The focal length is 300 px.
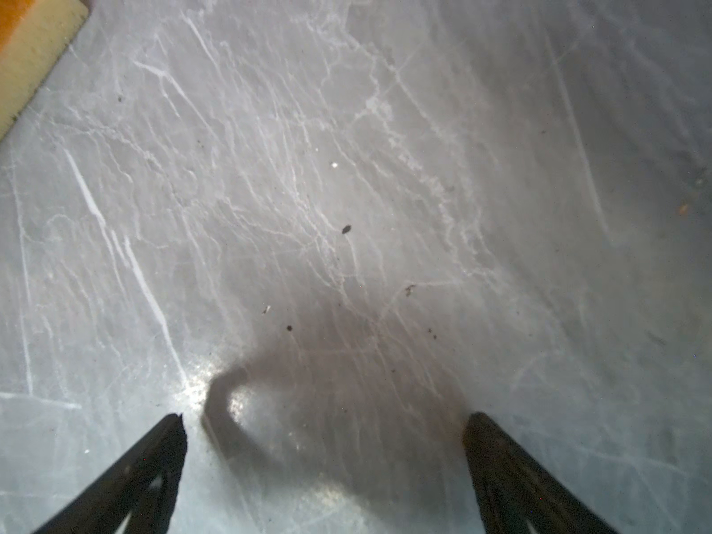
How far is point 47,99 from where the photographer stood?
0.104 meters

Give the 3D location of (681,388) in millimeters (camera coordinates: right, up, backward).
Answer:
(100, -35, -104)

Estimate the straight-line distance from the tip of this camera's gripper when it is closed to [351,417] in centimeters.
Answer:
1.1

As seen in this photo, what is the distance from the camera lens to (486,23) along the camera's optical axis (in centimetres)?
10.5

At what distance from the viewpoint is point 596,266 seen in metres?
0.104

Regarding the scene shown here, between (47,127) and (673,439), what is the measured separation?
0.239 metres

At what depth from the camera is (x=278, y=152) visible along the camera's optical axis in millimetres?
104

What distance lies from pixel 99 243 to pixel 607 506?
7.49 inches

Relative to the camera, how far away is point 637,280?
104 millimetres

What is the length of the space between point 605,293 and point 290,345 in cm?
10.4

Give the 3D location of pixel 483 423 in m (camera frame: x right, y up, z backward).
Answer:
(0.035, -0.041, -0.090)

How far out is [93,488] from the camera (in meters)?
0.061

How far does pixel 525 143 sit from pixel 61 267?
17.2 centimetres

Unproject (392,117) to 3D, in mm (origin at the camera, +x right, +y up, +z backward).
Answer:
(12, 49, -104)

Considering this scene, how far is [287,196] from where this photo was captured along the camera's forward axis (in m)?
0.104

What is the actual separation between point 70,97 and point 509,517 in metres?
0.194

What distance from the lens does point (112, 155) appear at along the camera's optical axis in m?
0.104

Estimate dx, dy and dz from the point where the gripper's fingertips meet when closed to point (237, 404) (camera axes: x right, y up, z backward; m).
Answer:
(-0.032, 0.003, -0.008)

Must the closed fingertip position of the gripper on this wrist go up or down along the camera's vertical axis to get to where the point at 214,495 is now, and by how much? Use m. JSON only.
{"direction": "down", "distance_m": 0.027}

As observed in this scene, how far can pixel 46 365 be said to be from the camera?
0.103 m

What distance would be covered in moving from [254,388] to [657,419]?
0.129m

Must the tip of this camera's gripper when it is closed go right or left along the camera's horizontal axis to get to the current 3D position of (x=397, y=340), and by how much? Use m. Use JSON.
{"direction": "right", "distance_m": 0.023}
